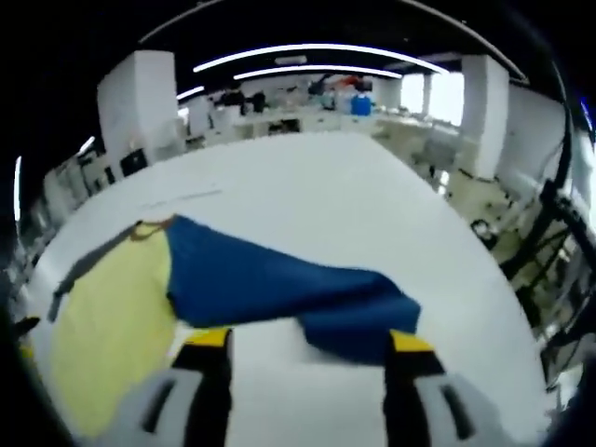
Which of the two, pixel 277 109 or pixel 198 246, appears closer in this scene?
pixel 198 246

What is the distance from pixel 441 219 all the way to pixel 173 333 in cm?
40.0

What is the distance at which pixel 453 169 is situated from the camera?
1592 millimetres

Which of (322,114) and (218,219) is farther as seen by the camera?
(322,114)

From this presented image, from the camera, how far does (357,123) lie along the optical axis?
185.8 cm

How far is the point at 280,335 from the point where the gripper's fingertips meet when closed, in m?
0.049

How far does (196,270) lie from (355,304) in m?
0.185

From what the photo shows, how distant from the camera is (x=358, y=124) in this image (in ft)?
6.118

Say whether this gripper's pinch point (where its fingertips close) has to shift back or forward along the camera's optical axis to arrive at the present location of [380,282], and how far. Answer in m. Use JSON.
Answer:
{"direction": "forward", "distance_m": 0.041}

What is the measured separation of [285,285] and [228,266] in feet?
0.251

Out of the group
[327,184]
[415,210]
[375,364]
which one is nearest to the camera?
[375,364]

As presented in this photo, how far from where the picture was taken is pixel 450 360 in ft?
0.366

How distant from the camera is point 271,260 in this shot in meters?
0.221

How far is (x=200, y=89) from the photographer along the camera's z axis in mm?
3902

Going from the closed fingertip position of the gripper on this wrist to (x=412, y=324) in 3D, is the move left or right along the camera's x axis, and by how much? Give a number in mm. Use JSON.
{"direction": "right", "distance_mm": 76}

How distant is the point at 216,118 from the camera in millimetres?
1815

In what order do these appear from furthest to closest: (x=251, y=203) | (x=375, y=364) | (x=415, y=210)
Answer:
(x=251, y=203), (x=415, y=210), (x=375, y=364)

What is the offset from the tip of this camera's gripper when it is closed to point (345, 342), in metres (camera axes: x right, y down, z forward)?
(0.020, 0.022, 0.007)

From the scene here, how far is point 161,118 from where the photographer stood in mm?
1882

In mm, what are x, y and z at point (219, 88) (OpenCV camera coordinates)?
(-2577, -4616, 4111)

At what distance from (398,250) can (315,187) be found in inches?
8.02

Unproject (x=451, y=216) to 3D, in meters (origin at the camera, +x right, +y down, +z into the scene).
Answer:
(0.256, -0.045, 0.271)

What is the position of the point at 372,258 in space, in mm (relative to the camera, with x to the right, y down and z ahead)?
(78, 19, 216)

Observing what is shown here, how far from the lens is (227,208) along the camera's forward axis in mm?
328

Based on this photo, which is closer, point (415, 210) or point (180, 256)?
point (180, 256)

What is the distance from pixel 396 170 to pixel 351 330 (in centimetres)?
42.3

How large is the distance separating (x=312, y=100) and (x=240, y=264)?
6.161m
